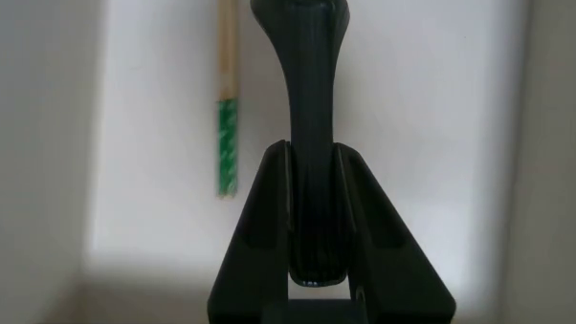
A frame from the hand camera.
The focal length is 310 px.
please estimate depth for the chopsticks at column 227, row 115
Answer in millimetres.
262 millimetres
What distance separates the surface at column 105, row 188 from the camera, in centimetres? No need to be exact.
27 centimetres
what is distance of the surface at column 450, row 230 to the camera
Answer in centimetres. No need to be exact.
26 centimetres
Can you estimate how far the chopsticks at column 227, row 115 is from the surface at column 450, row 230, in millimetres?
209 millimetres
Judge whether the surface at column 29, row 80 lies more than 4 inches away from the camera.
Yes
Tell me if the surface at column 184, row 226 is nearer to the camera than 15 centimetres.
No
